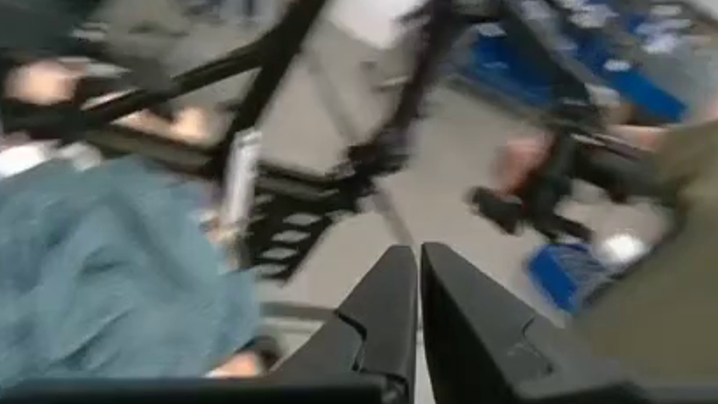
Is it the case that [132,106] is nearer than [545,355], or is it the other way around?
[545,355]

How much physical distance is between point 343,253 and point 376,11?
8.913ft

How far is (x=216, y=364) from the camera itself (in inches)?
23.17

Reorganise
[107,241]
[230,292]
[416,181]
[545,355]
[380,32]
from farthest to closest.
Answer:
[380,32]
[416,181]
[230,292]
[107,241]
[545,355]

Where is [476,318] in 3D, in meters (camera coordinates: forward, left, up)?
(0.075, -0.015, -0.015)

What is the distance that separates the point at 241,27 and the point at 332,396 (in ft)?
8.91

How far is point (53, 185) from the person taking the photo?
0.51 m

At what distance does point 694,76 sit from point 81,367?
600.3 centimetres

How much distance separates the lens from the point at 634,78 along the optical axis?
17.526 feet

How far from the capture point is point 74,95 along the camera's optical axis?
32.23 inches

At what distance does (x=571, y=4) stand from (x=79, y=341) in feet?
17.80

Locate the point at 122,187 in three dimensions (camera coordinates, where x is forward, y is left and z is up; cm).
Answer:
(58.8, 24.4, 1.6)

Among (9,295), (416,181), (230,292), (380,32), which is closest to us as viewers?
(9,295)

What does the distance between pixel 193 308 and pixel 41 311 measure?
0.534 feet

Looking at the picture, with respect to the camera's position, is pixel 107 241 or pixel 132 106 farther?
pixel 132 106

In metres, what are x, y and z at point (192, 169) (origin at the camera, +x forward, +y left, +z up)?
(0.848, 0.247, 0.049)

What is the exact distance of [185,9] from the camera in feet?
8.24

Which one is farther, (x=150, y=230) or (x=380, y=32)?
(x=380, y=32)

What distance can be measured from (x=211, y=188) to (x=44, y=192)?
34.8 centimetres

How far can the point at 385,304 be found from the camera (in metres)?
0.08

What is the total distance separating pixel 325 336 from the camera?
7.0 cm

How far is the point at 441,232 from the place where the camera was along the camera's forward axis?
3.08 meters

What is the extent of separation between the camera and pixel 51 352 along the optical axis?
16.98 inches
